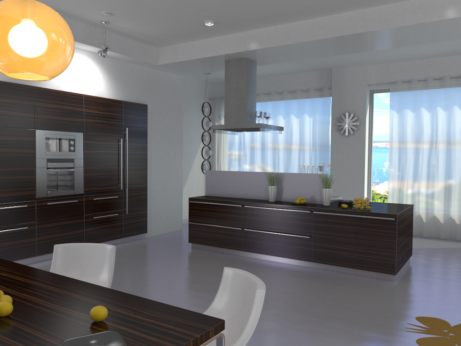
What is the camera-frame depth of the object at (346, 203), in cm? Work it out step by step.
Edge pixels: (338, 203), (353, 203)
Actual size across the view ≈ 22.1 cm
Size in the image = 353 − 338 = 15 px
Focal length ≈ 400 px
Depth = focal length × actual size ÷ size in the image = 400 × 22.1 ÷ 15 = 589.3 cm
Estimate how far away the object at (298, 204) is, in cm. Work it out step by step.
Edge pixels: (291, 203), (307, 204)
Actual size across the view ≈ 24.5 cm
Size in the image = √((307 − 291)² + (204 − 203)²) = 16 px
Depth = focal length × actual size ÷ size in the image = 400 × 24.5 ÷ 16 = 612.5 cm
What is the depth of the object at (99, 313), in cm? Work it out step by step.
Edge pixels: (89, 313), (107, 313)
Actual size across the view ≈ 8.3 cm
Size in the image = 107 − 89 = 18 px
Depth = focal length × actual size ÷ size in the image = 400 × 8.3 ÷ 18 = 184.4 cm
